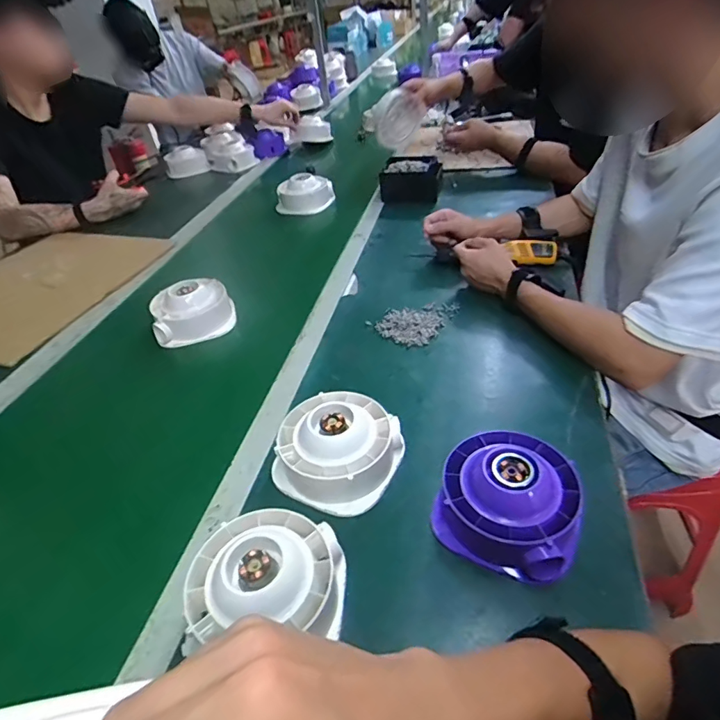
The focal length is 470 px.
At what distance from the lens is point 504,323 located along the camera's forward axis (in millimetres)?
726

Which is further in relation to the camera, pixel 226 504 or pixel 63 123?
pixel 63 123

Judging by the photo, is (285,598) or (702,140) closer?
(285,598)

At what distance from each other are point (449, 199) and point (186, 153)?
86.0cm

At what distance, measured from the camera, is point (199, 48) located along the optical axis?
6.332ft

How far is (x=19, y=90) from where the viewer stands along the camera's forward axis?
121.8 centimetres

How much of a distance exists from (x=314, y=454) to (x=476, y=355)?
29.5 cm

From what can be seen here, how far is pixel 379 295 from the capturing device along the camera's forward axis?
82.7 cm

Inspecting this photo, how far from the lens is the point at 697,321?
0.525 meters

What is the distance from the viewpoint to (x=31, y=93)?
124.4 centimetres

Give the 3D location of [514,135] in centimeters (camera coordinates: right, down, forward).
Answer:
(36.3, -52.8, 109.9)

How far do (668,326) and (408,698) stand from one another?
0.523 m

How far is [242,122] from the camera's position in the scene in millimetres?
1512

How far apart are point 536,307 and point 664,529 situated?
2.688 feet

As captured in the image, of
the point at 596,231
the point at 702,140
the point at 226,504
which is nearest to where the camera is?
the point at 226,504

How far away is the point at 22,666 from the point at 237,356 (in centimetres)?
59.0

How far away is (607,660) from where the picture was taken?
27.4cm

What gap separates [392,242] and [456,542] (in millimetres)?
659

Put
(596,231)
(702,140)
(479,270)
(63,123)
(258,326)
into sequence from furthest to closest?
(63,123)
(258,326)
(596,231)
(479,270)
(702,140)

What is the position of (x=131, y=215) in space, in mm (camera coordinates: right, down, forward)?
(-619, -391, 1269)

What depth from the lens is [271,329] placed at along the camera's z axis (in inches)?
39.79

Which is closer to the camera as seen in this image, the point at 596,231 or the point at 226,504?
the point at 226,504

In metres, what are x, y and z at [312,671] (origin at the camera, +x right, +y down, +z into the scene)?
(-0.015, 0.100, 0.150)
